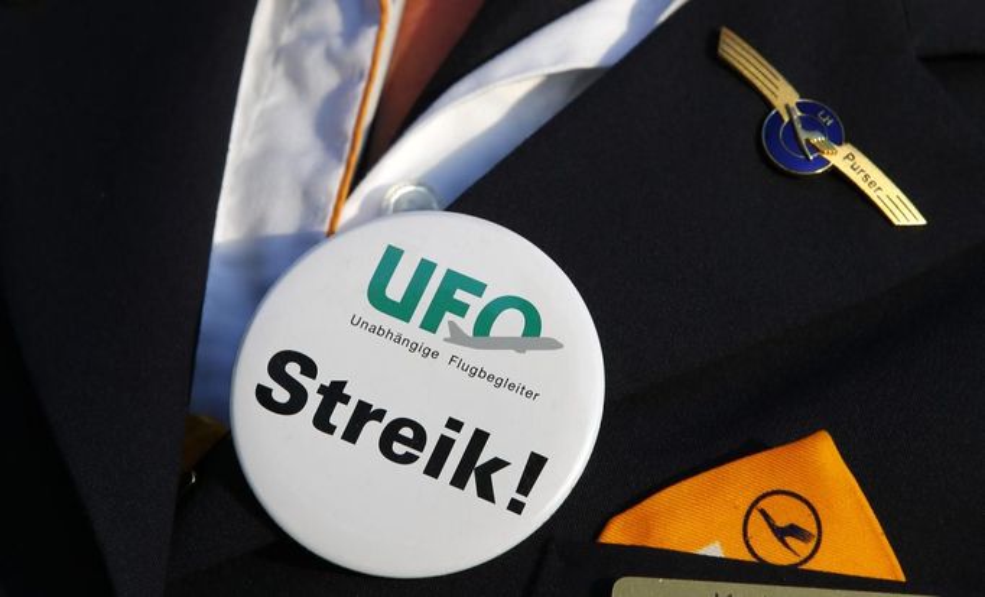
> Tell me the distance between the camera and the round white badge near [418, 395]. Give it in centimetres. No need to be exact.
29 cm.
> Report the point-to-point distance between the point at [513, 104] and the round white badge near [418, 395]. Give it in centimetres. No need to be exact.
9 cm.
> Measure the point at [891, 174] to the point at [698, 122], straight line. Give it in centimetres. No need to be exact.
4 cm.
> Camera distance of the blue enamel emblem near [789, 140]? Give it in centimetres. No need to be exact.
32 cm.
